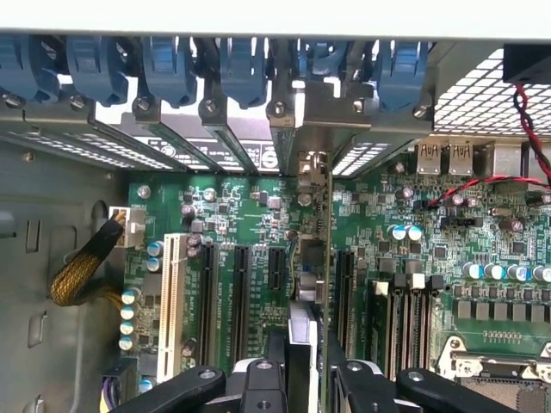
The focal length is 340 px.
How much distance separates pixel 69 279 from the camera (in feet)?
0.466

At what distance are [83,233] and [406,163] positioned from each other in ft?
0.618

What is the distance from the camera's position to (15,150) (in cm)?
13.3

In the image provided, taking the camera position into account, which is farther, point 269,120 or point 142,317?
point 142,317

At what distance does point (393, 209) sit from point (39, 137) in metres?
0.180

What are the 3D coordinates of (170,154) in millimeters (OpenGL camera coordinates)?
(-50, 27, -164)

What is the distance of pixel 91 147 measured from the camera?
0.141 m

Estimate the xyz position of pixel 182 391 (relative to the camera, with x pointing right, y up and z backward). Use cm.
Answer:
(-2.5, -4.9, -9.2)

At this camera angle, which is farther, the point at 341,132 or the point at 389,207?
the point at 389,207

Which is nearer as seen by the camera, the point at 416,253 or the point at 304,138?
the point at 304,138

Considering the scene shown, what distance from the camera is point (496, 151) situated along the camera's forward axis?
0.576 feet

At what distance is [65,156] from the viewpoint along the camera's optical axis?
15.5 centimetres

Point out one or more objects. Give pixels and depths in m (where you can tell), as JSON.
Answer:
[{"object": "green motherboard", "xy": [414, 257], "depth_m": 0.204}, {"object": "gpu", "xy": [311, 257]}]

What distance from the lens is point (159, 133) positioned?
0.381 feet

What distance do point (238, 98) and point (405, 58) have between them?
0.043 m

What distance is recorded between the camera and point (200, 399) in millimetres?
93

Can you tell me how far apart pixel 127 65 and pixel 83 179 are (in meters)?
0.105

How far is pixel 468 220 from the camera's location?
19.4 centimetres
